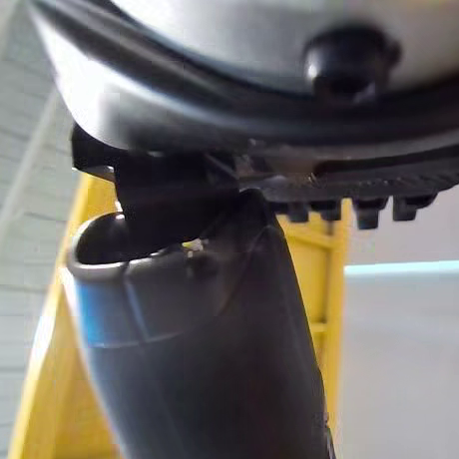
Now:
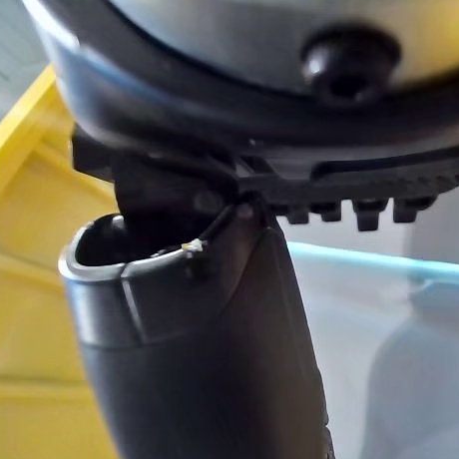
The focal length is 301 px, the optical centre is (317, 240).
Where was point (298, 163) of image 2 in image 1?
moved
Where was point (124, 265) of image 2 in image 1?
on the gripper
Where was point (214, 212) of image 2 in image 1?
on the gripper
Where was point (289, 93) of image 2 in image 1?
moved
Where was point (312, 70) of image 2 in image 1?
moved
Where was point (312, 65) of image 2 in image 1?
moved
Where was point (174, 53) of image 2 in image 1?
moved
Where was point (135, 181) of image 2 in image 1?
on the gripper
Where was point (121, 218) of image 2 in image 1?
on the gripper
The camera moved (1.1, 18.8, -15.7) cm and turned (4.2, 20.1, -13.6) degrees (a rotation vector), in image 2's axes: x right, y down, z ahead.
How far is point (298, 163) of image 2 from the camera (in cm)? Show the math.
Same point in image 1: it moved, so can't triangulate
Depth ≈ 7.5 cm
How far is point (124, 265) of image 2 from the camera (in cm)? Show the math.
Same point in image 1: it moves with the camera, so can't triangulate
Depth ≈ 5.1 cm
